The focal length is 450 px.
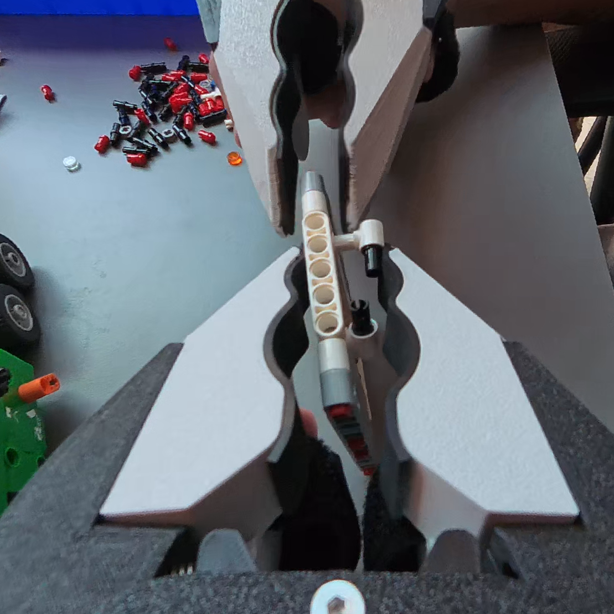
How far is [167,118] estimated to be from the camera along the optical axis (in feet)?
0.954

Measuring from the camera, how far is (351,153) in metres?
0.128

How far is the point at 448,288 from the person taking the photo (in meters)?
0.207

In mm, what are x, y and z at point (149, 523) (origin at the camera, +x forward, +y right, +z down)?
(66, -22, 30)

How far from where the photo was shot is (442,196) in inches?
9.19

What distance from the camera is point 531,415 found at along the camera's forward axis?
76 mm

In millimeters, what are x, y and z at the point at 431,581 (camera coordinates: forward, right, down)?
(52, 15, 32)

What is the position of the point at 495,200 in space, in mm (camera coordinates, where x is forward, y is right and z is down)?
(228, 101, -57)

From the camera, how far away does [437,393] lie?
8.1 centimetres

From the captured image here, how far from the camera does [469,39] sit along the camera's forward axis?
299 mm

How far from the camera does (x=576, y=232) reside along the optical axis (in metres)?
0.212

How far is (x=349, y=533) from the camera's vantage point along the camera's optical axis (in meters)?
0.096

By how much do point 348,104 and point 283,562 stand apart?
0.452 ft
